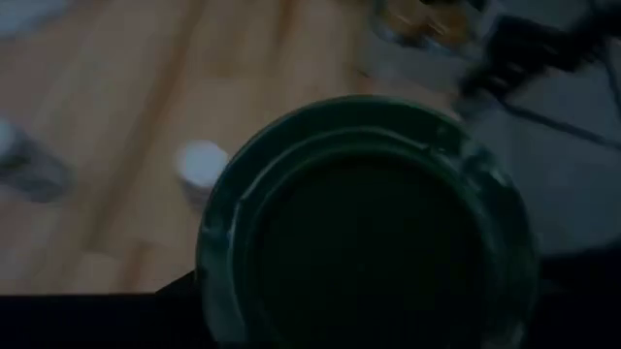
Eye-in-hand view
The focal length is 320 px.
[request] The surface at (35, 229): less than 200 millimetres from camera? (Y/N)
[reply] N
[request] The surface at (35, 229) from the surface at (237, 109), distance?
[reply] 270 millimetres
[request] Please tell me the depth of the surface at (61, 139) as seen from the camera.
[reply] 376 millimetres
